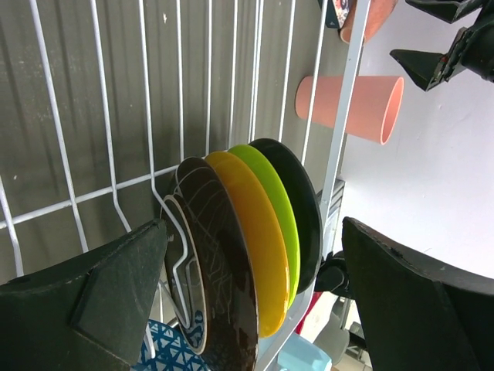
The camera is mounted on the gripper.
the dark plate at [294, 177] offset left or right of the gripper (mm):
32 right
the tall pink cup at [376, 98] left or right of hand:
right
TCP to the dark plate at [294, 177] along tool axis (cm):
7.6
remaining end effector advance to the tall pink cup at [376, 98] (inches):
9.2
